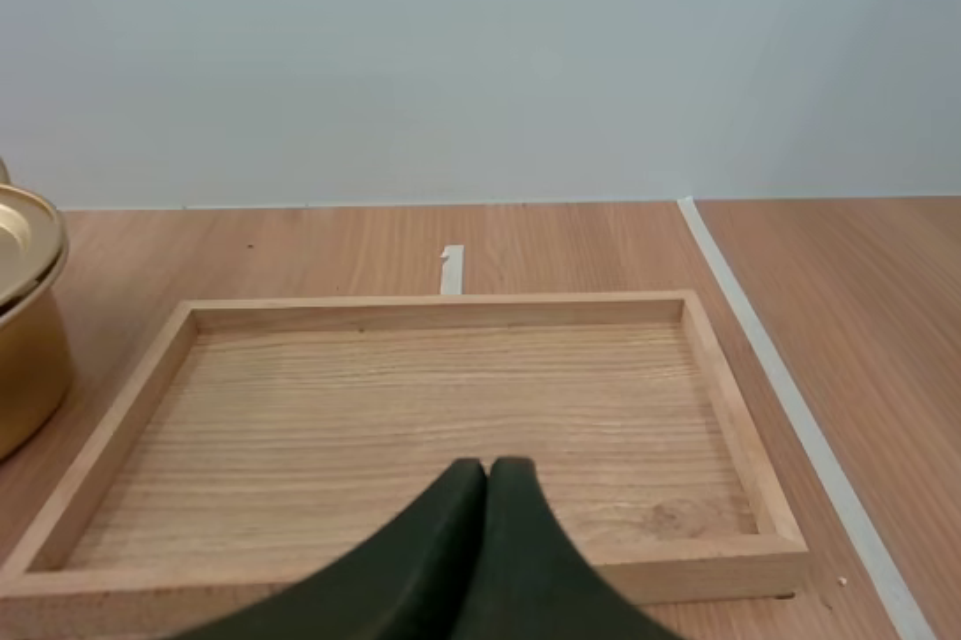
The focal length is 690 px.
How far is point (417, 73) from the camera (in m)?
0.427
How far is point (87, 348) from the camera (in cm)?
33.9
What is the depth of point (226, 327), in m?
0.336
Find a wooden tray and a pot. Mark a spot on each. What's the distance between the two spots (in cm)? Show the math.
Wooden tray: at (272, 427), depth ~ 28.8 cm
Pot: at (37, 369), depth ~ 28.3 cm
Gap in the image plane ~ 10.0 cm
Depth gap = 28.8 - 28.3 = 0.5 cm
Total distance = sqrt(gap in the image plane**2 + depth gap**2) = sqrt(10.0**2 + 0.5**2) = 10.0 cm
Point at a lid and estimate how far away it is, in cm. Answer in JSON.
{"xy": [29, 219], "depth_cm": 29.8}
